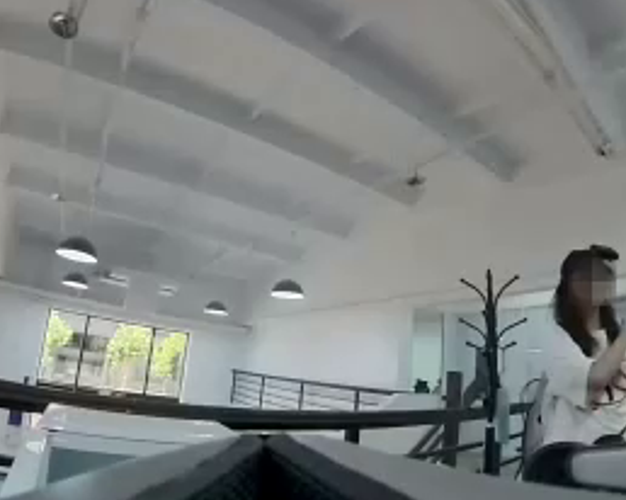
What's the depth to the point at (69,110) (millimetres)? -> About 3289 mm from the camera.
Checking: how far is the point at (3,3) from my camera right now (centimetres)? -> That's 204.6 cm.
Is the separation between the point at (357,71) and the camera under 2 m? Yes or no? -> No.
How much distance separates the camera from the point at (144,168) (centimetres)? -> Its depth is about 413.5 cm.
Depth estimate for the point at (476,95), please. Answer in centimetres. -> Somewhere near 327.7 cm.
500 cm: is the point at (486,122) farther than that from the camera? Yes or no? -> No.
